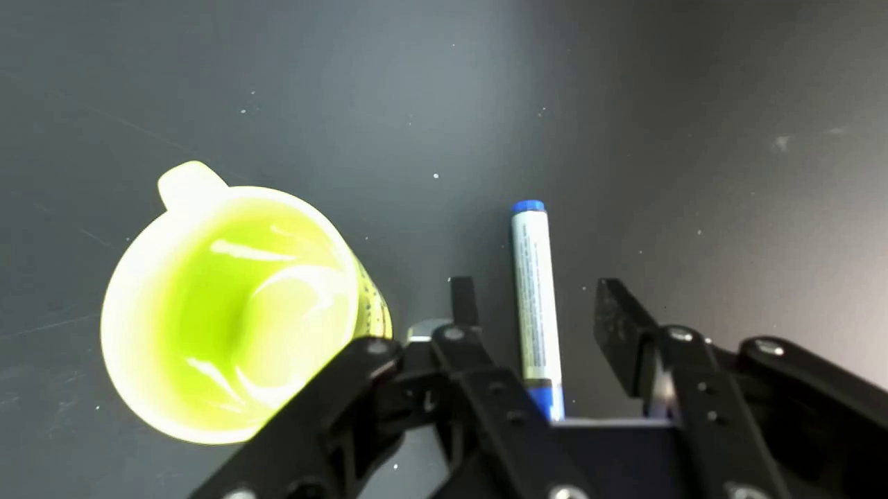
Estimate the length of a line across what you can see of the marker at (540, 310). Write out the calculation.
Physical size ≈ 1.9 cm
Endpoints: (517, 313), (555, 309)
Apparent size = √((555 − 517)² + (313 − 309)²) = 38 px
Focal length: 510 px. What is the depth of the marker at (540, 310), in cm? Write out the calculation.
Depth = focal length × physical size ÷ apparent size = 510 × 1.9 ÷ 38 = 25.5 cm
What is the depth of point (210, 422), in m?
0.164
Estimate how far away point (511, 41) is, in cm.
30.5
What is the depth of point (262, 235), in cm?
21.4
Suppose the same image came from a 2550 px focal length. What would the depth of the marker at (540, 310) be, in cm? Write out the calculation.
Depth = focal length × physical size ÷ apparent size = 2550 × 1.9 ÷ 38 = 127.5 cm
